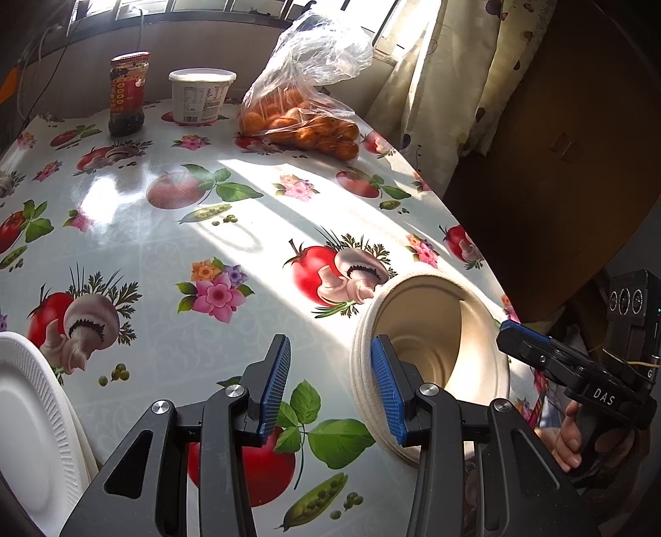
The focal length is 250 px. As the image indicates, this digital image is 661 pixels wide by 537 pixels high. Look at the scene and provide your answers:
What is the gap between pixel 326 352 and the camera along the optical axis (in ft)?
0.60

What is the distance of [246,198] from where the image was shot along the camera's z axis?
0.25 meters

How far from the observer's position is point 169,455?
0.161 feet

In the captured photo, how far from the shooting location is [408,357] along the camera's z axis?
0.598 ft

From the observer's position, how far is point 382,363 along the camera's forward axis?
99 mm

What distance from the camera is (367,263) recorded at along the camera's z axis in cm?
25.7

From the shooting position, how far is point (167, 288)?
0.16m

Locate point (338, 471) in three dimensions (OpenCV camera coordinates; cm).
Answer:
(0.6, 12.7, 13.0)

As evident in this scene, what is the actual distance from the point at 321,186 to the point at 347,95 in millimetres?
507

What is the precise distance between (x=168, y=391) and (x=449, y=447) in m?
0.15

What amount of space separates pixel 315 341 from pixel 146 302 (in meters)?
0.13

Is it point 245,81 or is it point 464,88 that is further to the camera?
point 245,81

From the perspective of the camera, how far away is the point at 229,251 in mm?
205

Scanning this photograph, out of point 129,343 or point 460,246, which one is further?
point 460,246

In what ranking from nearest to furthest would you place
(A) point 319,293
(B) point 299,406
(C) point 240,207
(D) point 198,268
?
1. (B) point 299,406
2. (D) point 198,268
3. (A) point 319,293
4. (C) point 240,207

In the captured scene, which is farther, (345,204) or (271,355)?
(345,204)

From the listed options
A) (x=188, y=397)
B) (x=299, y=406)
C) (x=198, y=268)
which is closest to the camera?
(x=188, y=397)

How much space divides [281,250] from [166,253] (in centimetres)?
10.3

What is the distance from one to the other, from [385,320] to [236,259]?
0.13 m

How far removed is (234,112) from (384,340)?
1.650ft

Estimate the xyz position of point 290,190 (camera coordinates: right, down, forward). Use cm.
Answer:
(-4.6, -10.4, 28.7)

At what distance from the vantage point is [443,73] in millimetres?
396

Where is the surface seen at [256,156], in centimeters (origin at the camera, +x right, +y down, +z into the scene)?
(-10.0, -16.7, 31.2)
